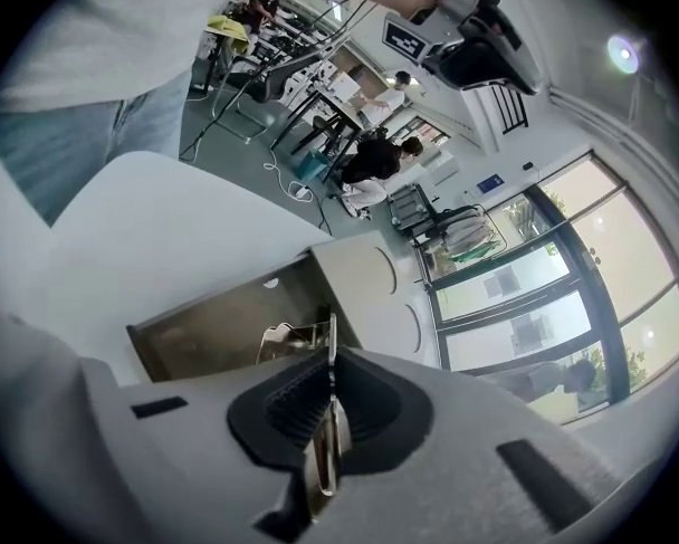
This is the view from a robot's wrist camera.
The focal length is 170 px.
The surface at x=330, y=135 appears at a camera distance of 1.44 meters.
Looking through the camera, the surface at x=395, y=126 is about 5.31 meters away.
In camera coordinates, the surface at x=439, y=326 has a depth of 2.67 meters.
The z-distance from the camera to the surface at x=453, y=164 is 2.93 meters.
From the lens, the surface at x=267, y=135 is about 1.41 meters away.
The direct distance between the surface at x=267, y=135 and the surface at x=439, y=334 works out to 3.81 meters.
